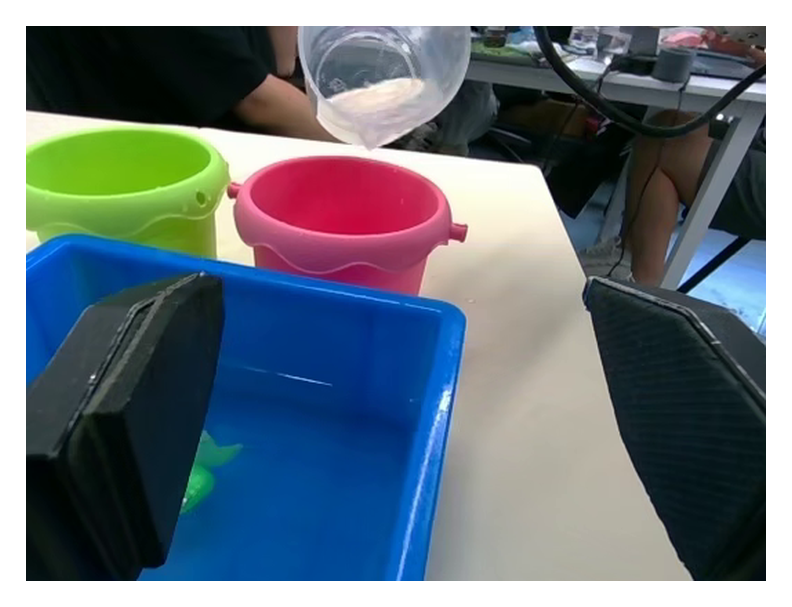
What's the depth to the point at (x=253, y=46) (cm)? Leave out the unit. 89.2
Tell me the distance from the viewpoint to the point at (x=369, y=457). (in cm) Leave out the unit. 24.8
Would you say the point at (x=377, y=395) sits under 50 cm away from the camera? Yes.
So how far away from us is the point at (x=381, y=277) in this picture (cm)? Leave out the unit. 26.6
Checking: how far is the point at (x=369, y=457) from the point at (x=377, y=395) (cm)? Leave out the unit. 2.9
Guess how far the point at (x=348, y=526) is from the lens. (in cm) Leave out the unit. 21.8
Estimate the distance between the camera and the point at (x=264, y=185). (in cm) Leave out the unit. 31.1
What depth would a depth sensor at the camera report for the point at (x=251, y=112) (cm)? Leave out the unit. 91.4
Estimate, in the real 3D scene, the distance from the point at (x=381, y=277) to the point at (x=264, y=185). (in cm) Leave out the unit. 9.9
